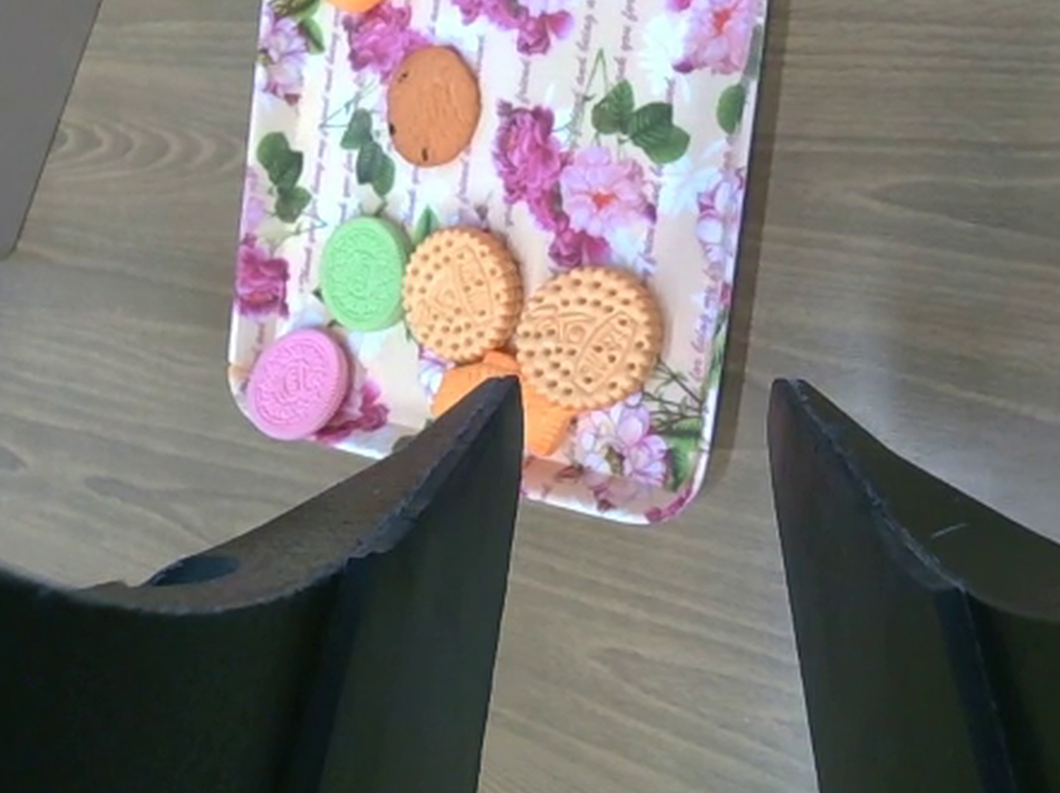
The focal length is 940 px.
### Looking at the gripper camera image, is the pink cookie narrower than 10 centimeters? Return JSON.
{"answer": true}

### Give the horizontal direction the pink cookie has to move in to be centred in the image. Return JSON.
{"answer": "right"}

